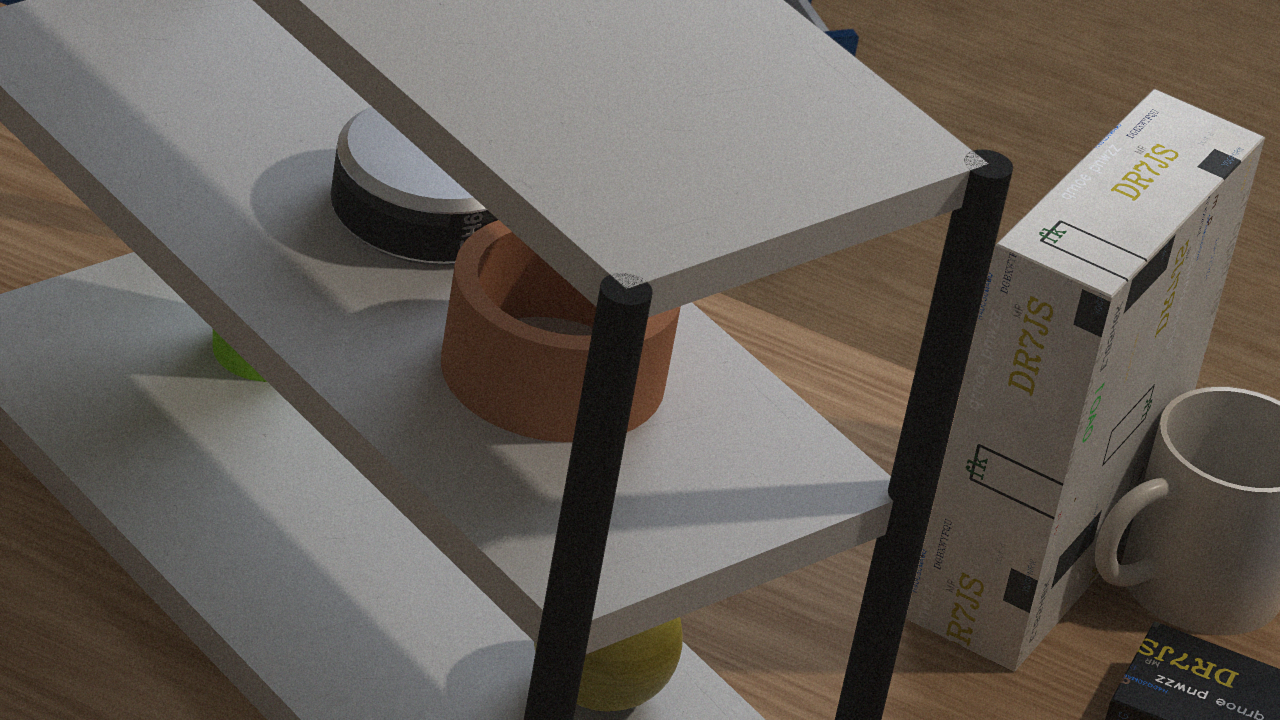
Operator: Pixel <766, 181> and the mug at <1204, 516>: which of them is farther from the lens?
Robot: mug at <1204, 516>
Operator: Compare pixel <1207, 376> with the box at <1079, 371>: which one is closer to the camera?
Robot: box at <1079, 371>
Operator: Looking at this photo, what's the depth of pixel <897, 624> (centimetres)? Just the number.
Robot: 191
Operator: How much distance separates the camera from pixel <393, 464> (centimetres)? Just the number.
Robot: 185
